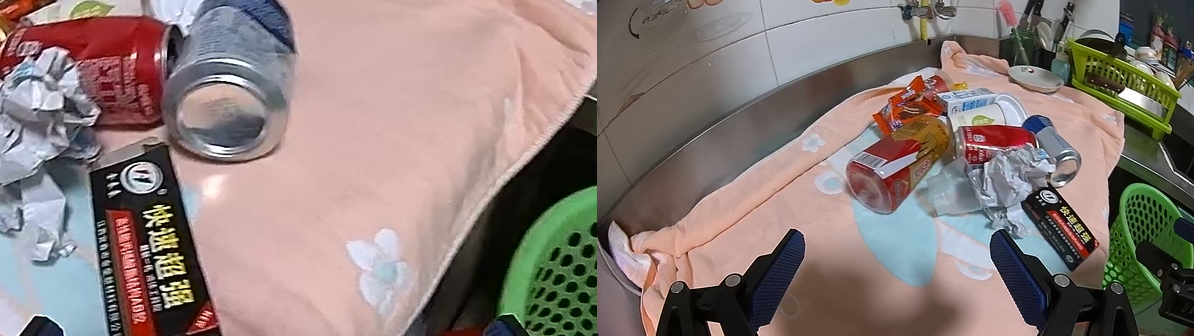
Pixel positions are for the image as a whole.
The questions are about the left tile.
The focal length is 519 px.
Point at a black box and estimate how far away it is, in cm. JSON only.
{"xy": [152, 261], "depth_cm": 21.3}
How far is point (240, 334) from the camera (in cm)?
20.7
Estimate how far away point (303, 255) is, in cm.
23.6
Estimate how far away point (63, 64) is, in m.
0.23
